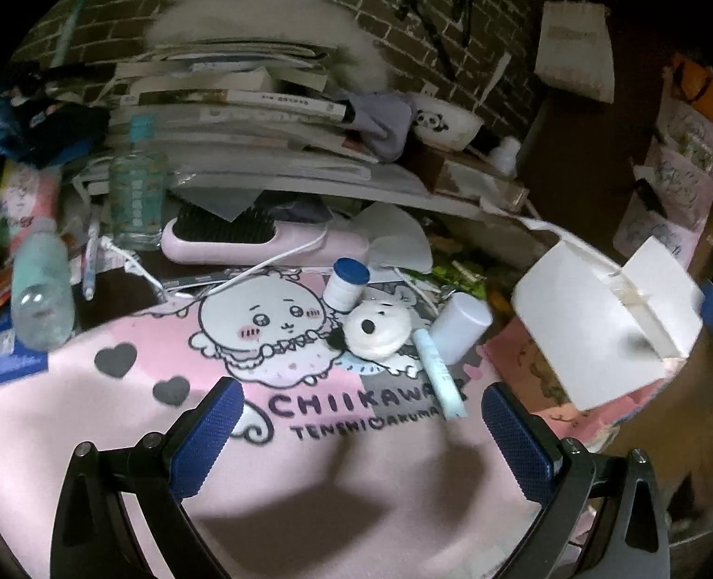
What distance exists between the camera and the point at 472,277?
356 mm

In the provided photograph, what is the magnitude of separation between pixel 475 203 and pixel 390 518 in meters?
0.35

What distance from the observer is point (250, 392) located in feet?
0.48

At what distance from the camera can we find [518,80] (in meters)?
0.53

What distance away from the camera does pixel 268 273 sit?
9.41 inches

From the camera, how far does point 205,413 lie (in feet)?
0.26

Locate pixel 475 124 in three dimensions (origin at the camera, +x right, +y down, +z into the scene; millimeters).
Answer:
(151, -214, 301)

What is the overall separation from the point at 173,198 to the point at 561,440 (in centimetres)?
27.9

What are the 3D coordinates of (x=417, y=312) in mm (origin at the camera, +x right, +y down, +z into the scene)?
(60, 23, 278)

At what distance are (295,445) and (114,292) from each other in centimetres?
16.3

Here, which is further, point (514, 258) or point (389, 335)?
point (514, 258)

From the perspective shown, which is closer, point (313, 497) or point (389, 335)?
point (313, 497)

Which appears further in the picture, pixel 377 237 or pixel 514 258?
pixel 514 258

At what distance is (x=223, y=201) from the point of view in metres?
0.20

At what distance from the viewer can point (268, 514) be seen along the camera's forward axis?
0.10 metres

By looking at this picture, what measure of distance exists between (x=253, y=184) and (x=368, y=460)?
221 millimetres

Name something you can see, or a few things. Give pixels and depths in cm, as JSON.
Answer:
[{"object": "pale blue tube", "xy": [441, 376], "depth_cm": 20.0}, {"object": "blue lid", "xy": [351, 271], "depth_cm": 22.2}, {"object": "pink hairbrush", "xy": [257, 241], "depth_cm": 21.9}, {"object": "round white bear-face plush", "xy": [379, 329], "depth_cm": 18.9}, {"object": "white cylinder bottle", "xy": [460, 327], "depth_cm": 21.0}, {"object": "panda bowl", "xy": [446, 120], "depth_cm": 29.4}]

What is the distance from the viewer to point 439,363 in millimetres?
208
